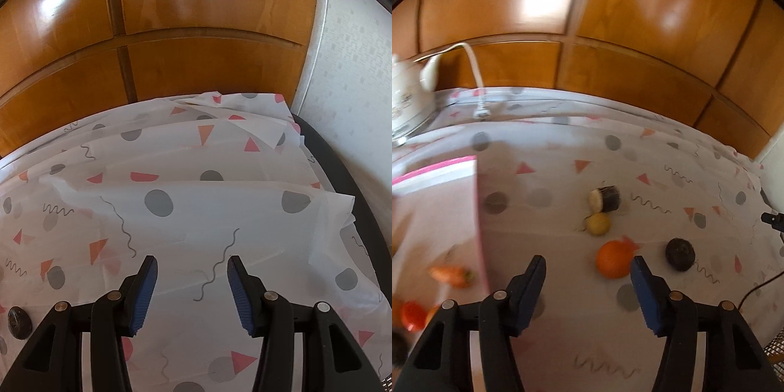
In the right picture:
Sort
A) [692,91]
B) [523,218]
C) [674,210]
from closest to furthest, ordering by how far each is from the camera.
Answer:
[523,218] → [674,210] → [692,91]

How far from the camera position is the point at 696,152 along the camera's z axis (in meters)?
0.357

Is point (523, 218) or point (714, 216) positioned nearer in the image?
point (523, 218)

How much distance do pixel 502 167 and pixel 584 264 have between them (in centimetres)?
16.7

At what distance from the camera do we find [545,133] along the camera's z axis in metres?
0.282

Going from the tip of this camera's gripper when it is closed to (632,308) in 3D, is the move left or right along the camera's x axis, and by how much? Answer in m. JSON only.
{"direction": "right", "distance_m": 0.046}

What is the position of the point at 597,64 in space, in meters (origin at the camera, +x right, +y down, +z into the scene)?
(0.021, -0.287, 0.329)

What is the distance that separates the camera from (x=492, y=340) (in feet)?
0.140

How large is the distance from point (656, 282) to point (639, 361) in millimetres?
131

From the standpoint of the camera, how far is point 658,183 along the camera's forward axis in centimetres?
29.7

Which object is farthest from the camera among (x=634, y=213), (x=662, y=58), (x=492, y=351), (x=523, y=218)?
(x=662, y=58)

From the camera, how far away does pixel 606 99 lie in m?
0.386

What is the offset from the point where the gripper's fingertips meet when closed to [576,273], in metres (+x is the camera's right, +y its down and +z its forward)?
(-0.012, 0.034, 0.049)

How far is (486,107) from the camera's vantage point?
0.277m

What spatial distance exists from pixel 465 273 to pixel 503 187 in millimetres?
120

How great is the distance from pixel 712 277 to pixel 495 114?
0.476 meters

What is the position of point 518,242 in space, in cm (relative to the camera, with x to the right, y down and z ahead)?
(-7.3, 4.8, 18.1)

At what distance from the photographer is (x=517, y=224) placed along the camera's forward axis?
19.2 centimetres

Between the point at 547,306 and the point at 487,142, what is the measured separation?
24.1cm

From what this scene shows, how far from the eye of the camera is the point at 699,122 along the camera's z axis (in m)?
0.436

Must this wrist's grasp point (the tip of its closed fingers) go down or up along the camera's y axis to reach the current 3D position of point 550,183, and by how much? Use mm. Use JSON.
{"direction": "up", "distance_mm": 61}

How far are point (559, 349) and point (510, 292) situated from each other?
0.355 ft

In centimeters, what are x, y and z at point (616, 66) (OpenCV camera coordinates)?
(6.1, -28.7, 33.2)

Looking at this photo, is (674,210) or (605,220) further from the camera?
(674,210)

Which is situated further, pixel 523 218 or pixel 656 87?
pixel 656 87

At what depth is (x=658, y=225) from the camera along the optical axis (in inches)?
9.55

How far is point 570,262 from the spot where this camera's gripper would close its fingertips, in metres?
0.063
